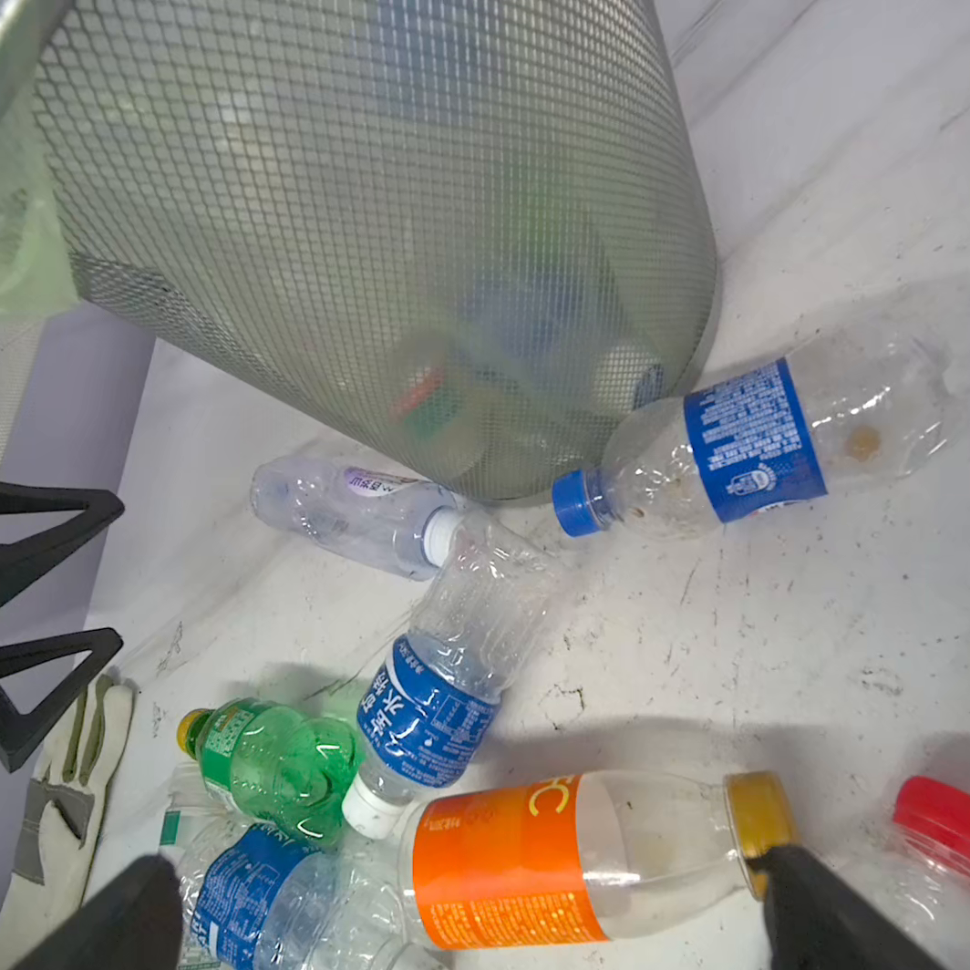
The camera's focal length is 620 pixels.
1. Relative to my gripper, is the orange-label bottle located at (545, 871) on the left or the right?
right
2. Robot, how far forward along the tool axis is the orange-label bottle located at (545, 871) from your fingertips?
approx. 3.7 in
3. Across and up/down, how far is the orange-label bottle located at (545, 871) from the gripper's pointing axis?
1.3 in right; 5.0 in down
